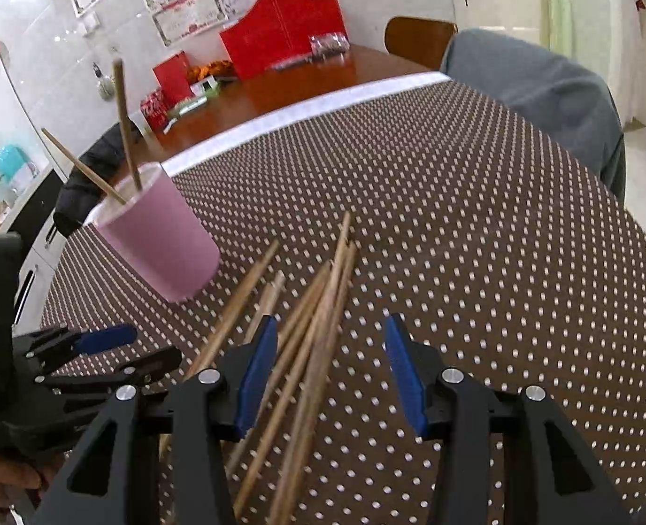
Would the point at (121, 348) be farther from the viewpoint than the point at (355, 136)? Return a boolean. False
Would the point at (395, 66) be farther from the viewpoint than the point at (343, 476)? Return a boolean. True
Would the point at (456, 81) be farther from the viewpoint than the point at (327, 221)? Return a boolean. True
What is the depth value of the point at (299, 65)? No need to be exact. Approx. 29 in
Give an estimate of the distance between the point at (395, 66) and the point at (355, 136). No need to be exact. Approx. 14 in
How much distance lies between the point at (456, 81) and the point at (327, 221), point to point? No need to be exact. Approx. 15 in
